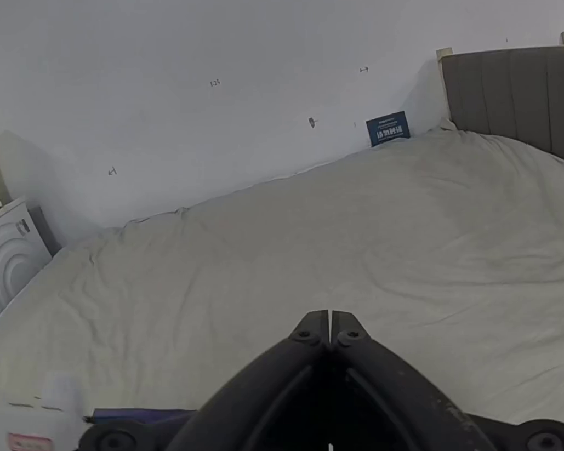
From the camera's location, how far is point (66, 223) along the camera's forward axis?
4.977 ft

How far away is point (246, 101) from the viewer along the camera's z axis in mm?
1206

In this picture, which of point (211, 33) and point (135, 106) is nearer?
point (211, 33)

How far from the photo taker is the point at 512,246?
42.3cm

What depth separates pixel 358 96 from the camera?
3.848ft

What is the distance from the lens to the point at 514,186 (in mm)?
544

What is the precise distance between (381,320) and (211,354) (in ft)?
0.93

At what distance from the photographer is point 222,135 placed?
4.179ft

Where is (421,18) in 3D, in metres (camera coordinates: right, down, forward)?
(0.559, -0.857, 1.004)

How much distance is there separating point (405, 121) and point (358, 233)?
79.0 centimetres

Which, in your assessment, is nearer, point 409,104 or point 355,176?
point 355,176

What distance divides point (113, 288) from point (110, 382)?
380 millimetres

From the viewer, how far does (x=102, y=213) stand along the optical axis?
146.9 cm

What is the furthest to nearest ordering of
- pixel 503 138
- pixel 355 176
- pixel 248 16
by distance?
pixel 248 16 → pixel 355 176 → pixel 503 138

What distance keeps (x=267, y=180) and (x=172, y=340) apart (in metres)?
0.91

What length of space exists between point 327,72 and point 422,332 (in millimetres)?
1076

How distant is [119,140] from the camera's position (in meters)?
1.30

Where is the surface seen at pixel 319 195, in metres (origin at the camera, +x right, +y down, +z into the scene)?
(0.112, -0.089, 0.936)

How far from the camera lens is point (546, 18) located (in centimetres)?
89.8

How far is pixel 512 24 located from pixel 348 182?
115.4 centimetres

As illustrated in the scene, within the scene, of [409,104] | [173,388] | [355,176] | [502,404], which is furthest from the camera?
[409,104]

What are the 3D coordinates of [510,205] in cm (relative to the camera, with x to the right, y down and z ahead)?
(45.1, -2.7, 50.6)

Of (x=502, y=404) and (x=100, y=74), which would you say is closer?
(x=502, y=404)
